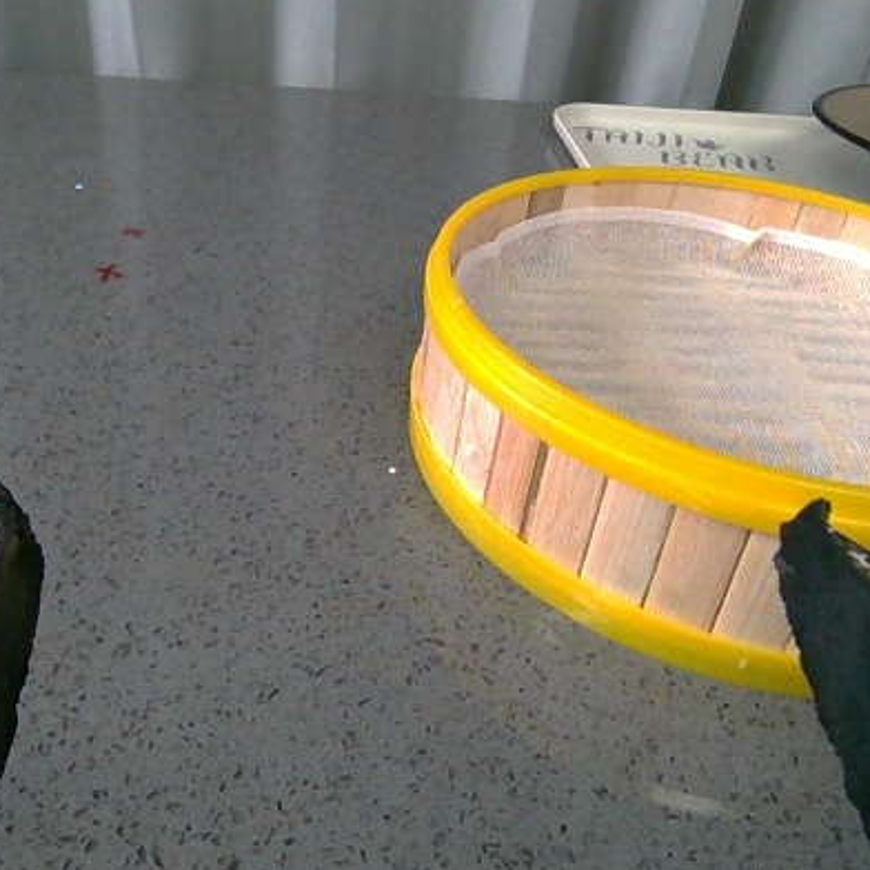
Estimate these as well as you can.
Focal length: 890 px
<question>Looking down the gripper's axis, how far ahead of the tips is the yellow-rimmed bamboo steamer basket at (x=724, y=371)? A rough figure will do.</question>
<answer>About 0.20 meters.</answer>
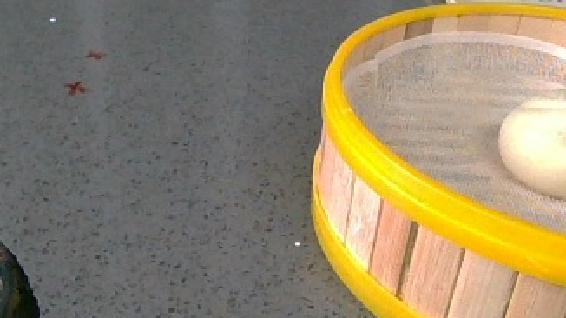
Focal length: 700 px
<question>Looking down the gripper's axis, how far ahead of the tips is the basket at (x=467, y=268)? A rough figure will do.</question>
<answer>About 0.10 meters.</answer>
